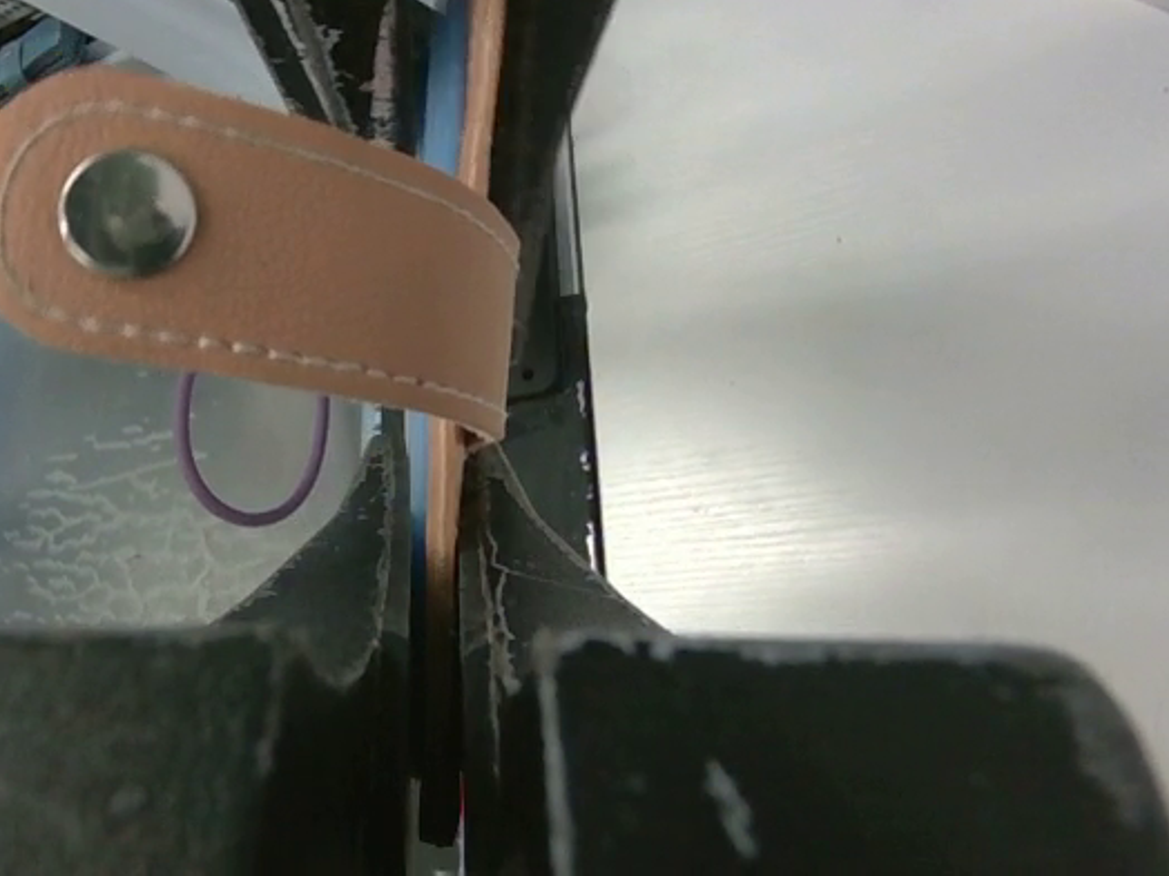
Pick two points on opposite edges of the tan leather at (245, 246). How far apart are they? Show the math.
True size: about 2.2 cm
Edge pixels: (219, 372), (274, 115)
Size in pixels = sqrt((274 - 219)^2 + (372 - 115)^2) = 263 px
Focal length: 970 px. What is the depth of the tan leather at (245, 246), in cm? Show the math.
Distance from the camera = focal length * true size / size in pixels = 970 * 2.2 / 263 = 8.1 cm
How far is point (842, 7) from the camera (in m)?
0.471
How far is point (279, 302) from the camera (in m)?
0.082
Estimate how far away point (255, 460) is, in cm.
55.5
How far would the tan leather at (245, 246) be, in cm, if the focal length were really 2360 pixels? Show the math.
Distance from the camera = focal length * true size / size in pixels = 2360 * 2.2 / 263 = 19.7 cm
